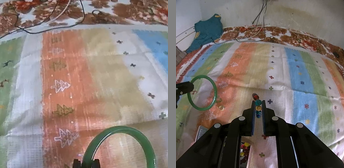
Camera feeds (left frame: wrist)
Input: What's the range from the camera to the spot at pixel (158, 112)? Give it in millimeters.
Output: Approximately 322 millimetres.
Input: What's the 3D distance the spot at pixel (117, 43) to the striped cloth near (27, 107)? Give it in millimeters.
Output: Approximately 334 millimetres.
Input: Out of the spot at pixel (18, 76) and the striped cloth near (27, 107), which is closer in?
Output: The striped cloth near (27, 107).
